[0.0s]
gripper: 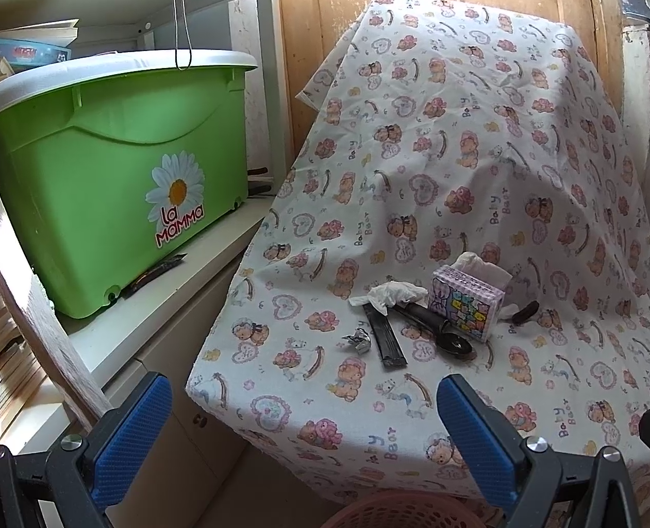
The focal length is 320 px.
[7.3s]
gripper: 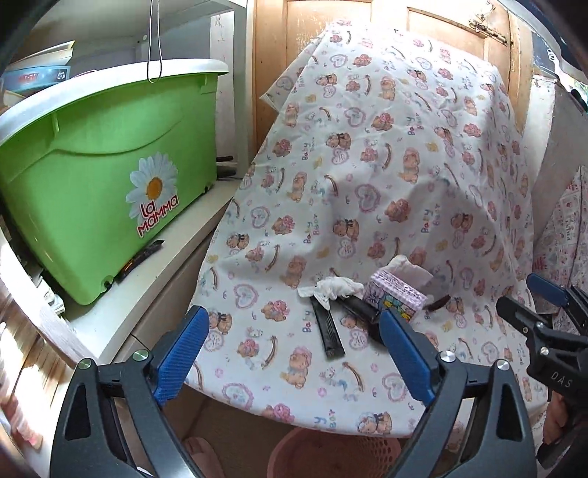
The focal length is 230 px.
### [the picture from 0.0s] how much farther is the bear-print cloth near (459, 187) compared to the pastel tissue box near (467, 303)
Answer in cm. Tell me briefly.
by 4.6 centimeters

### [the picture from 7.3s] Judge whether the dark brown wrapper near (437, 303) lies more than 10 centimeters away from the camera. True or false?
true

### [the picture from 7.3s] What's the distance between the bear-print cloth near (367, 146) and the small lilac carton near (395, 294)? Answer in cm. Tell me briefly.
19.6 centimeters

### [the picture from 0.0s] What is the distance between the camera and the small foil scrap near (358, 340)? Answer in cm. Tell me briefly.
Roughly 29.2 centimeters.

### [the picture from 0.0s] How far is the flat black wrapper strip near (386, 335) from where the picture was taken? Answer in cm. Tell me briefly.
Approximately 29.6 centimeters.

